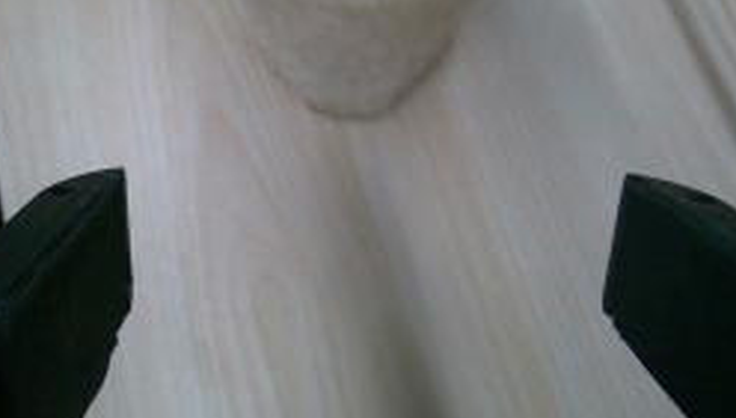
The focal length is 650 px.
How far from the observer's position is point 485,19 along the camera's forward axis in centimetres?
19.2

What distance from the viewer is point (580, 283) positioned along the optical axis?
179 millimetres

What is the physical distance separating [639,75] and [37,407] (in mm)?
175

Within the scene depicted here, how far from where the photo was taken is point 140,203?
0.612 feet

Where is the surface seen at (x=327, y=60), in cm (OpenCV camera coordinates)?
(-1.0, -3.5, 14.9)

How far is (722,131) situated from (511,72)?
0.190ft

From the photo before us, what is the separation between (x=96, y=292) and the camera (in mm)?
82

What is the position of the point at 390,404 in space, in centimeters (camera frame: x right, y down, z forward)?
(0.5, 5.1, 17.5)

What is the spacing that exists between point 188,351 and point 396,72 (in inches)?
3.74

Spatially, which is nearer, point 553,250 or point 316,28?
point 316,28

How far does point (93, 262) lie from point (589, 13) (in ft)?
0.532

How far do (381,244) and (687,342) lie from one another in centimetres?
10.3

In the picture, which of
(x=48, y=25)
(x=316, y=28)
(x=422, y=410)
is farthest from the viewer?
(x=48, y=25)

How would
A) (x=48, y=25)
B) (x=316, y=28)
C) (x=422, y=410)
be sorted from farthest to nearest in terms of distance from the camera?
1. (x=48, y=25)
2. (x=422, y=410)
3. (x=316, y=28)

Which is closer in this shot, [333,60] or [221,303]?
[333,60]

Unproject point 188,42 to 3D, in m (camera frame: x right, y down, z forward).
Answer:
(-0.056, -0.052, 0.195)

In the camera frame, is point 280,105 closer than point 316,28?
No

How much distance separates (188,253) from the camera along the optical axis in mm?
184

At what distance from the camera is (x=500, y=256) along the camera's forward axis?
0.181m

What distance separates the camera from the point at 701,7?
0.190m

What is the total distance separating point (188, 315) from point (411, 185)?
73mm

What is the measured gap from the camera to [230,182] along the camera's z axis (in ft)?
0.612

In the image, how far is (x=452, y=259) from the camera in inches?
7.13
